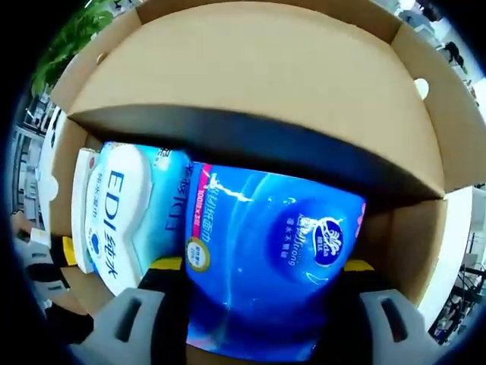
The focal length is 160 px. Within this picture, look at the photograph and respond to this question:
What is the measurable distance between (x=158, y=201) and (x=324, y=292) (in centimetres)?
10.0

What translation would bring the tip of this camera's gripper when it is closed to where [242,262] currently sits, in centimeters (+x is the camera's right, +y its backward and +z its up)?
(-1.7, 6.1, 2.1)

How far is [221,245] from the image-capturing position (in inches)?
2.70

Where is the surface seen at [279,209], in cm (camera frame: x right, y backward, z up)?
(1.1, -6.6, -1.0)

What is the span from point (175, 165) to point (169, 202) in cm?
2.0

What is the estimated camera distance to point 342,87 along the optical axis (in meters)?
0.043

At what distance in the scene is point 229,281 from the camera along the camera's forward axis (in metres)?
0.067

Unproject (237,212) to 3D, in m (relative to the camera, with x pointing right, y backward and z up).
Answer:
(-0.007, -0.068, -0.011)

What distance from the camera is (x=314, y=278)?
0.210 feet

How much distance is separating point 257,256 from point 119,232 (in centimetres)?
8.0

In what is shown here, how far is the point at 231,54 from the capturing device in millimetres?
47

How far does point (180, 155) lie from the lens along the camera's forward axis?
79 mm

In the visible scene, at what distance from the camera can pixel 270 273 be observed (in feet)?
0.214

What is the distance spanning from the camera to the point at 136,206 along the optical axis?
0.224ft

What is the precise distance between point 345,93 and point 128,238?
0.123 meters

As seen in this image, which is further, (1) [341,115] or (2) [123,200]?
(2) [123,200]

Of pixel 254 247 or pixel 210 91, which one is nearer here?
pixel 210 91

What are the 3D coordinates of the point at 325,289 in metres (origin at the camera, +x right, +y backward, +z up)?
(0.037, -0.064, -0.054)

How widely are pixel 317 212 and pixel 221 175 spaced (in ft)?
0.147

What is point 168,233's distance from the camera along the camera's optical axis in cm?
7.9

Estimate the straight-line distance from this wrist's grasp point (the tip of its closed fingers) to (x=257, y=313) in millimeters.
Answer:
65

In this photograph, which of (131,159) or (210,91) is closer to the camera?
(210,91)

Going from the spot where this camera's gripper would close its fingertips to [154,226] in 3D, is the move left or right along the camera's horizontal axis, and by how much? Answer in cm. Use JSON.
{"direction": "left", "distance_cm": 6.6}

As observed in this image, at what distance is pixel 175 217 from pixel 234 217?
0.039 m
